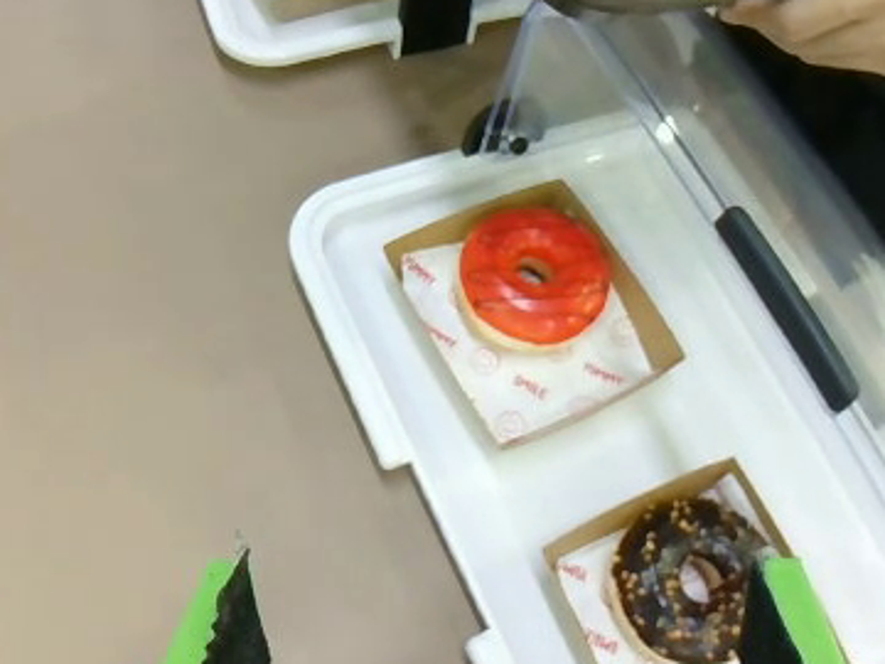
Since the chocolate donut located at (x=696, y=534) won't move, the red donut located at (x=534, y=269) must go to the right in the image to meet it.
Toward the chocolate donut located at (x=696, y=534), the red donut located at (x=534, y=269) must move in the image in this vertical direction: down.
